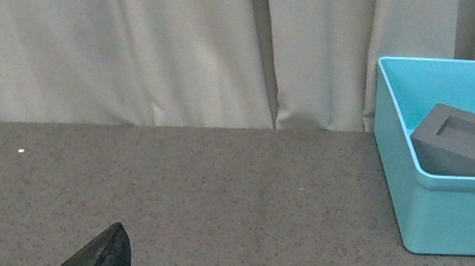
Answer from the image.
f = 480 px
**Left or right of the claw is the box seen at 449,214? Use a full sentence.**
To center on the box seen at 449,214, the arm must translate right.

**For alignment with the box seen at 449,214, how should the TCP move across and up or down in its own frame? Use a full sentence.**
Aligning the claw with the box seen at 449,214 in gripper coordinates takes 5.5 inches right and 7.5 inches down.

